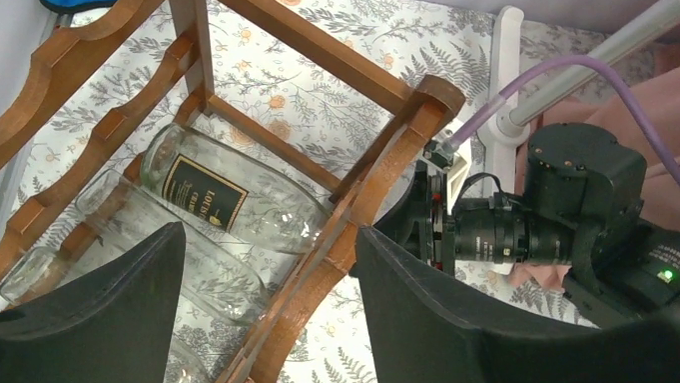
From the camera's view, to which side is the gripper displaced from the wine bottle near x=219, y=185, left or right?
right
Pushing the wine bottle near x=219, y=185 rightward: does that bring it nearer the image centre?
yes
